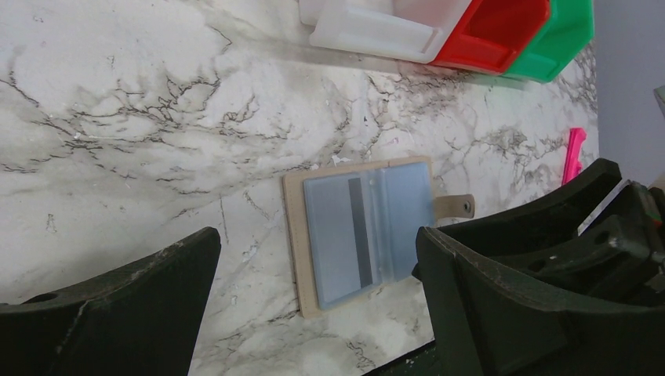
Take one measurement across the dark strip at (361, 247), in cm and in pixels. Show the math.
True size ~ 8.5 cm
Edge pixels: (354, 179), (366, 285)
Size in pixels = sqrt((366 - 354)**2 + (285 - 179)**2) = 107 px
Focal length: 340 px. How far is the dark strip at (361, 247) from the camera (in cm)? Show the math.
Depth = focal length * true size / size in pixels = 340 * 8.5 / 107 = 27.0 cm
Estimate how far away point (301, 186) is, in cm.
24.0
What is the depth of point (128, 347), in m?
0.081
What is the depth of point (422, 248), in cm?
14.1
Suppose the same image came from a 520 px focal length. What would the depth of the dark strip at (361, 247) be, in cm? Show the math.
Depth = focal length * true size / size in pixels = 520 * 8.5 / 107 = 41.3 cm
